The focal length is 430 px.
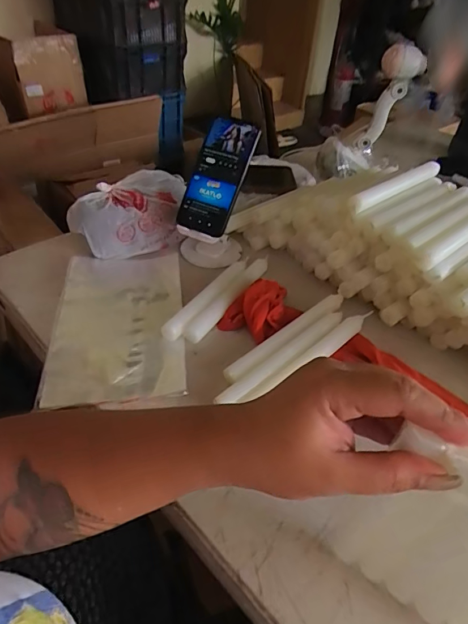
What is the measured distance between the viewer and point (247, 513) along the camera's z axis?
37.4 centimetres

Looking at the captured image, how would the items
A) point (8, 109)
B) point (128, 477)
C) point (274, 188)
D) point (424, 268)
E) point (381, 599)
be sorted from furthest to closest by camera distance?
point (8, 109) > point (274, 188) > point (424, 268) > point (381, 599) > point (128, 477)

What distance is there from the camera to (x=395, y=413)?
0.20m

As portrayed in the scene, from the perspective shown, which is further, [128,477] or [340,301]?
[340,301]

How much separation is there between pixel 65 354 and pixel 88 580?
0.26 m

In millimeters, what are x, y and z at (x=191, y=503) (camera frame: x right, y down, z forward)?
(-38, 171, 380)

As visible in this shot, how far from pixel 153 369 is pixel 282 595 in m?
0.25

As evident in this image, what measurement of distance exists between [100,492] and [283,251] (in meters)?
0.51

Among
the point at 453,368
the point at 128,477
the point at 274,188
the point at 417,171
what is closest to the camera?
the point at 128,477

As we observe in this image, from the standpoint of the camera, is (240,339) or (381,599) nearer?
(381,599)

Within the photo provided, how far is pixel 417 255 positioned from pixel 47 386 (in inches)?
17.37

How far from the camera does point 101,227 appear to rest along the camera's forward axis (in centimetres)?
61.1

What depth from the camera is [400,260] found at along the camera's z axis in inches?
20.31

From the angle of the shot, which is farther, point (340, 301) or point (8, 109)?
point (8, 109)

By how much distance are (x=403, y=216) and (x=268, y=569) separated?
1.407 ft

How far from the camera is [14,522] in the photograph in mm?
269

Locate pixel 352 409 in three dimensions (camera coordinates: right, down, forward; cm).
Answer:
(5.8, 4.8, 20.9)

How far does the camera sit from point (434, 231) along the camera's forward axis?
1.682 feet

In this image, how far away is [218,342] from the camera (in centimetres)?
53.3

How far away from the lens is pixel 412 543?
0.27 metres

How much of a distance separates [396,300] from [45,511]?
0.46 metres

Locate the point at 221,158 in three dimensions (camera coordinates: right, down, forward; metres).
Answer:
(-0.017, -0.220, 0.610)

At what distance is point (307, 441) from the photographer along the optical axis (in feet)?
0.69
